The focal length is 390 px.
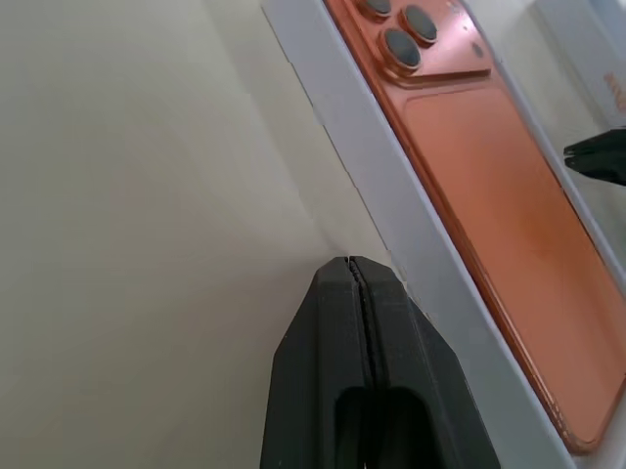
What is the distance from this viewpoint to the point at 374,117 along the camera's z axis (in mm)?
106

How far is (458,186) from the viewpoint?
10.6cm

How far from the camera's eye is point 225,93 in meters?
0.109

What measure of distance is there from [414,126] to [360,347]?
69mm

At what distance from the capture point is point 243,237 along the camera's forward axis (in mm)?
95

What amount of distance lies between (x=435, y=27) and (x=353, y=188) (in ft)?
0.206

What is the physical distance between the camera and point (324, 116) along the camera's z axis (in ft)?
0.387

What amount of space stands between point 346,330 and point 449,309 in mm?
46

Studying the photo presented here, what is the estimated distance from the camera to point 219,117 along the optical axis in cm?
10.5

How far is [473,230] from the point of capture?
0.102m

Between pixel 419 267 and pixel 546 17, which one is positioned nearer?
pixel 419 267

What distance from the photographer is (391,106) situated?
105 millimetres

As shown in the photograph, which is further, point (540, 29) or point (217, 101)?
point (540, 29)

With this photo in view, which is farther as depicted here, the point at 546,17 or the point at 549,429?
the point at 546,17

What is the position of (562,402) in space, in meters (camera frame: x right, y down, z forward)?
(0.061, 0.041, 0.094)

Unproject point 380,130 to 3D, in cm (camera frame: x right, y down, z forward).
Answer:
(1.8, -2.9, 10.5)

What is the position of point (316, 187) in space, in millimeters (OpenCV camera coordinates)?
(1, -14, 113)

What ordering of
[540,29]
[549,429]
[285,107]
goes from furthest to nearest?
[540,29]
[285,107]
[549,429]

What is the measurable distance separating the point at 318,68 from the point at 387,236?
5.4cm

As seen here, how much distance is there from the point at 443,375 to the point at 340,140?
0.076 meters

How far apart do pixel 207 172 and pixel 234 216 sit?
0.013m

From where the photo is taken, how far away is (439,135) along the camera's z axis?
0.363ft

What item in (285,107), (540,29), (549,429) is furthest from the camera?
(540,29)
